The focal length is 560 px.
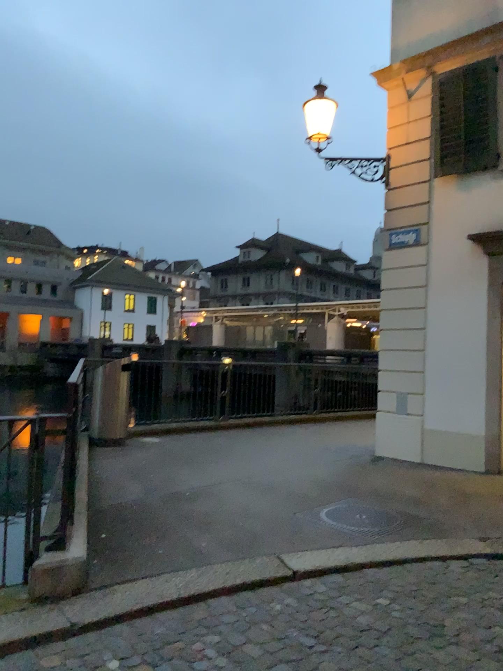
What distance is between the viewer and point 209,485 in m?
4.89

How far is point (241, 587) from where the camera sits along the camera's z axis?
134 inches

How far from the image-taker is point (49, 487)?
3322mm

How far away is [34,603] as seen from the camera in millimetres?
3090

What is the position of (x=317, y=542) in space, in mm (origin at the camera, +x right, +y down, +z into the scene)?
(497, 1600, 4156)

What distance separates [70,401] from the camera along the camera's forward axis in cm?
337

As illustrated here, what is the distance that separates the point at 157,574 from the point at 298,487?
1909mm

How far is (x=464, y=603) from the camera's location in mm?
3129

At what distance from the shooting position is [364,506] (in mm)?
4668

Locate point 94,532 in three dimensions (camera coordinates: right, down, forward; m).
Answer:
(-1.13, 1.48, 4.03)

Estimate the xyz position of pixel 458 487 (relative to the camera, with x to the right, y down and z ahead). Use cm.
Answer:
(184, 141, 493)

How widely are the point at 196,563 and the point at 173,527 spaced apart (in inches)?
28.6

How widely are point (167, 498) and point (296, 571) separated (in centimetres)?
150

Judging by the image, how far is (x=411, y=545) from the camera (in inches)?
158

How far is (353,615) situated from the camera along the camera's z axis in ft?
9.60
